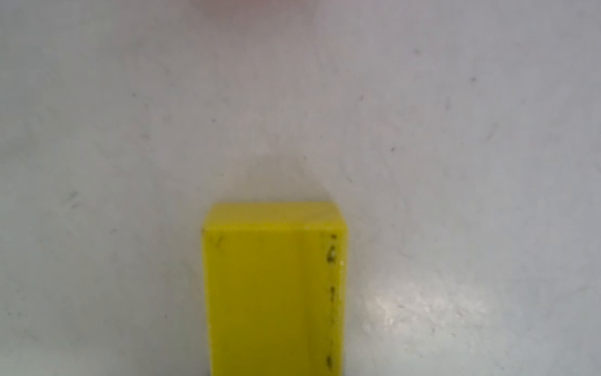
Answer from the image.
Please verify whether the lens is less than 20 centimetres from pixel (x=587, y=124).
Yes
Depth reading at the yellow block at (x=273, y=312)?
7.3 centimetres
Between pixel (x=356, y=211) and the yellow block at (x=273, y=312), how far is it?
2.8 centimetres
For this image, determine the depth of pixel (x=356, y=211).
8.3 centimetres
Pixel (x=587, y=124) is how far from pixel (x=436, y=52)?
3.6 centimetres
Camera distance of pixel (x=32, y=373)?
8.7 centimetres
